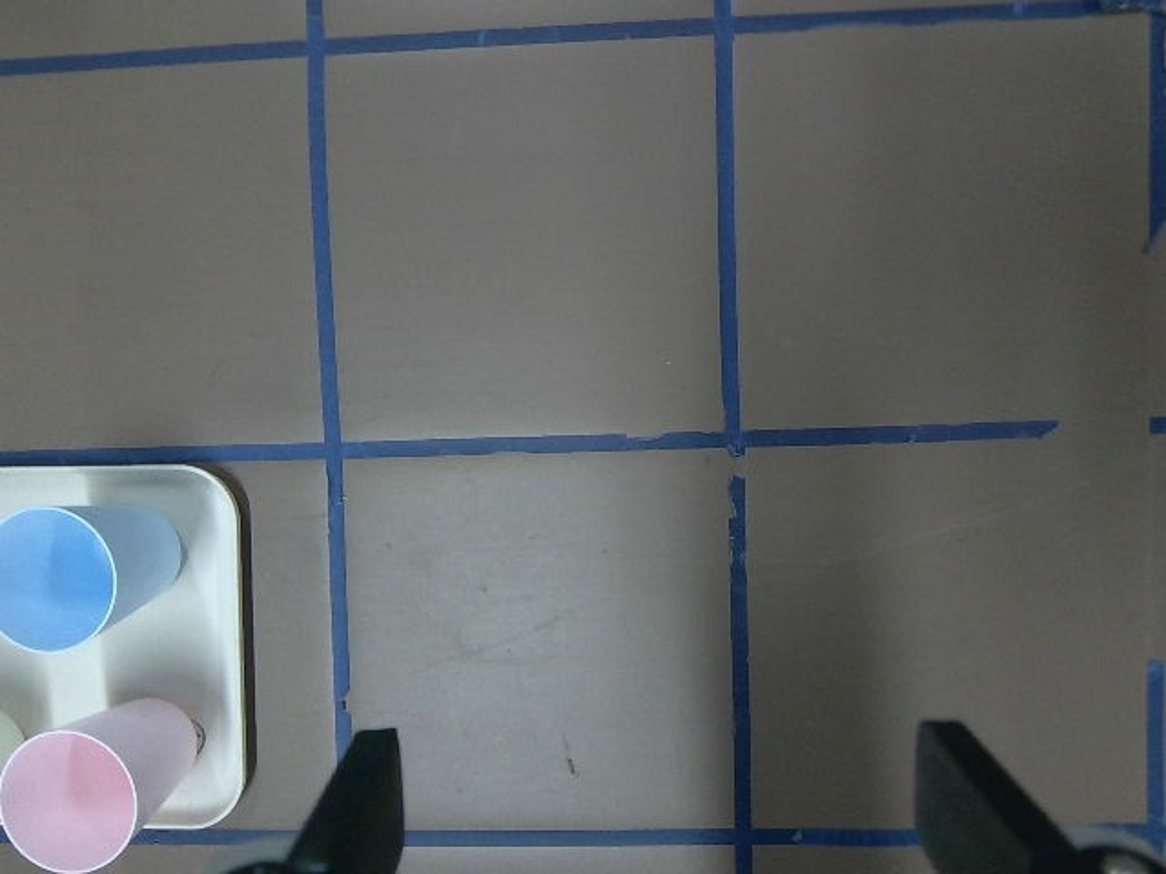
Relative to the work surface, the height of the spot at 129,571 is 0.068 m.
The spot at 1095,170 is 0.000 m above the work surface.
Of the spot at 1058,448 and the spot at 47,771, the spot at 47,771 is higher.
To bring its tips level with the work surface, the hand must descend 0.339 m.
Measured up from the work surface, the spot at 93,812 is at 0.055 m.
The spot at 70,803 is 0.060 m above the work surface.
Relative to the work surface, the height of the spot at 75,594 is 0.062 m.
